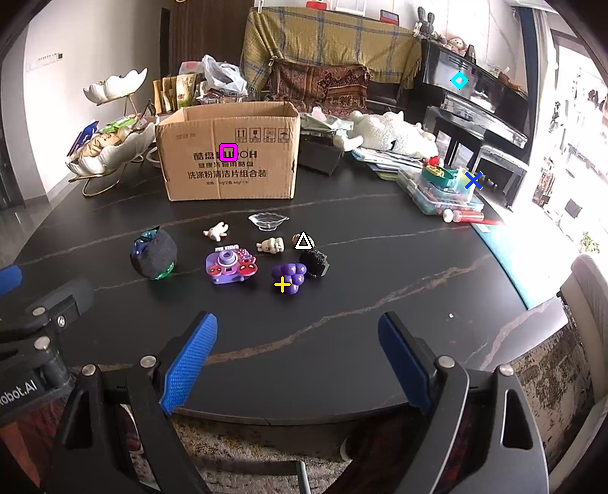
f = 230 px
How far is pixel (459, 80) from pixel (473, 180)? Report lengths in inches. 147.7 inches
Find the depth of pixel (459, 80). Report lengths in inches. 89.1 inches
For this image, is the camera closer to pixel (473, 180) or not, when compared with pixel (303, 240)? no
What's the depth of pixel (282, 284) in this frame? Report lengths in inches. 10.1 inches
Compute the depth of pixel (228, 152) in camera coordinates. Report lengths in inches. 13.2 inches
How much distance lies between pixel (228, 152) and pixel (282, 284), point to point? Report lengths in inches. 8.9 inches
